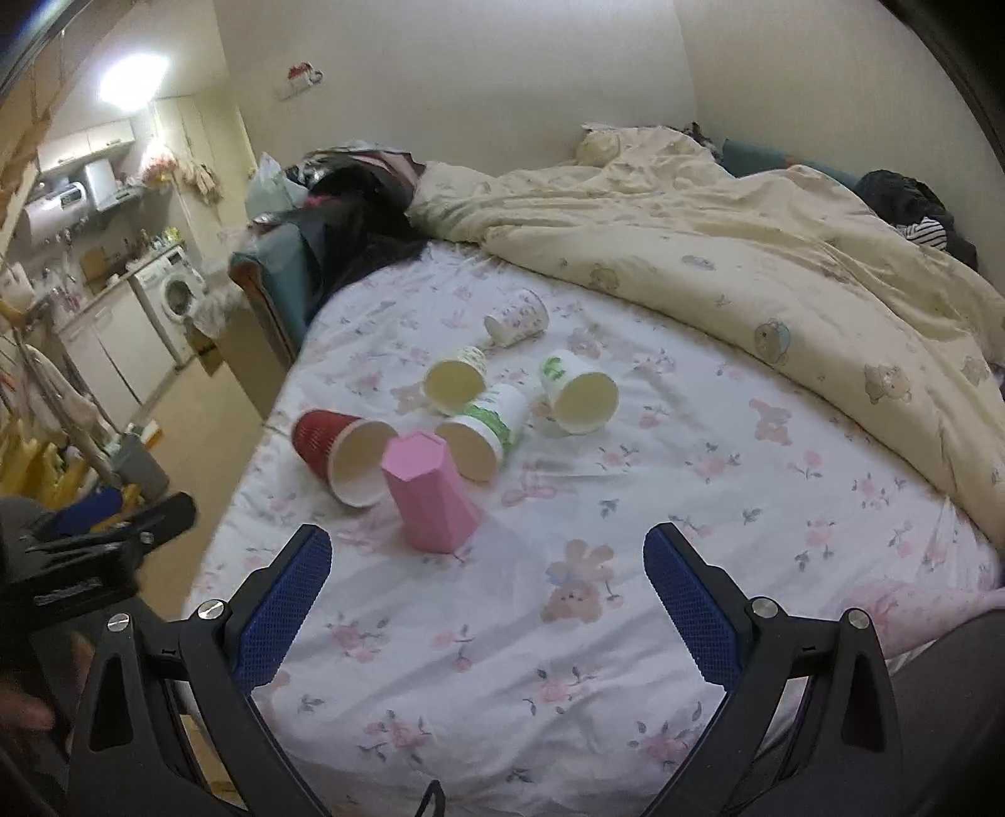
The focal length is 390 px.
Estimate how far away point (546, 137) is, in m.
1.339
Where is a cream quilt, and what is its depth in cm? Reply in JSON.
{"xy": [779, 265], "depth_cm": 44.2}
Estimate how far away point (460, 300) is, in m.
0.657
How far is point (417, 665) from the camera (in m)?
0.235
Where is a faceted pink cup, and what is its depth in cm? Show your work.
Location: (441, 517)
Edge pixels: (397, 504), (462, 481)
Size in pixels = √((462 - 397)² + (504 - 481)²) = 69 px
Actual size ≈ 5.4 cm
Depth = focal length · actual size / size in pixels = 390 · 5.4 / 69 = 30.5 cm
